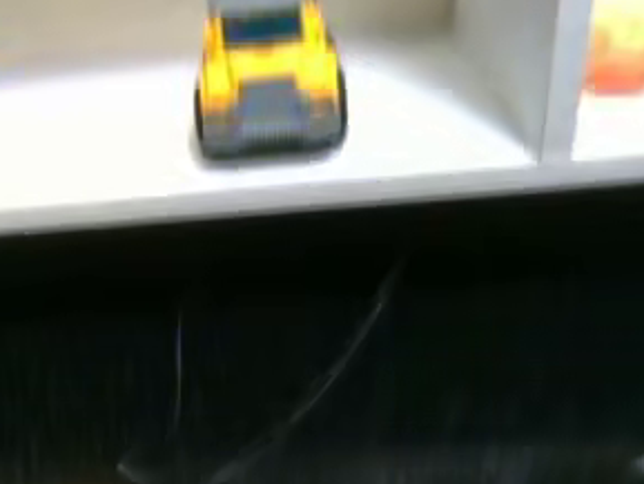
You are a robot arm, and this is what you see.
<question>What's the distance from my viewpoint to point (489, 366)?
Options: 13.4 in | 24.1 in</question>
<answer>13.4 in</answer>
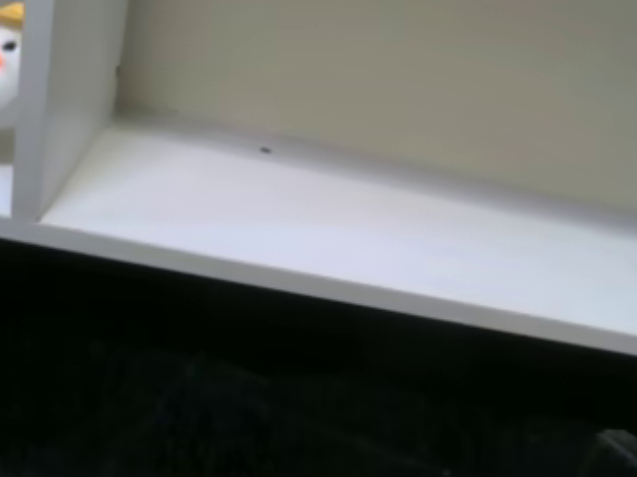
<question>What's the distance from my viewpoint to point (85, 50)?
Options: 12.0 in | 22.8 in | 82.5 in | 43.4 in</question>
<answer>12.0 in</answer>
